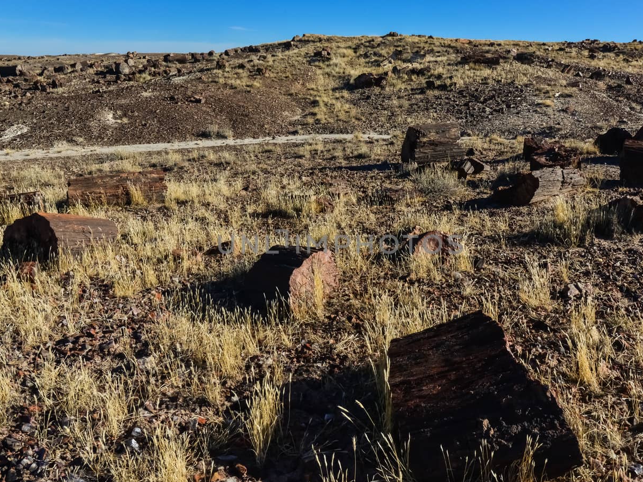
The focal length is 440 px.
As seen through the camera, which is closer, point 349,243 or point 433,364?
point 433,364

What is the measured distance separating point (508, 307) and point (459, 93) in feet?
72.2

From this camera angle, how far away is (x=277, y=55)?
1474 inches

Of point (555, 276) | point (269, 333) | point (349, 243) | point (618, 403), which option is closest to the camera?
point (618, 403)

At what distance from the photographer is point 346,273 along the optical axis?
541cm

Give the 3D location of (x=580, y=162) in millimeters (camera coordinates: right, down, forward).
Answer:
(5806, -1760, 9694)

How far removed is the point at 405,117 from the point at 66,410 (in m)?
20.8

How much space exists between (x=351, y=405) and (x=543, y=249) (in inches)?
156

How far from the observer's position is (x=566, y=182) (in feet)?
27.2

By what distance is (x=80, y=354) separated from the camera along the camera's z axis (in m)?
3.88

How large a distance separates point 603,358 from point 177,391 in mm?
3358

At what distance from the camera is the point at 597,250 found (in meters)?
5.65

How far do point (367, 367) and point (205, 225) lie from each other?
4.81 metres

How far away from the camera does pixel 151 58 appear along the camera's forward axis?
160 ft

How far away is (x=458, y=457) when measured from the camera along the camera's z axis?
2.42 meters

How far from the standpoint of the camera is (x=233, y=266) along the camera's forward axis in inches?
221

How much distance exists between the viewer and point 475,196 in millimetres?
8730

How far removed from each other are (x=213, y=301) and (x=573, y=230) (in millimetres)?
4836

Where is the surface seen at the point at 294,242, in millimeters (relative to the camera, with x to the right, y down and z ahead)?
(-399, 19, 6587)

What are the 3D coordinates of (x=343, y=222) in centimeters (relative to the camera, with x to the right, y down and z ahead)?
(38, -31, 738)

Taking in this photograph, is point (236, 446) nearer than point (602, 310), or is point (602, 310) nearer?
point (236, 446)

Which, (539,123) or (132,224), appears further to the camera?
(539,123)

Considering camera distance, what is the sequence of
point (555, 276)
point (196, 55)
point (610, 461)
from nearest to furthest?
point (610, 461), point (555, 276), point (196, 55)
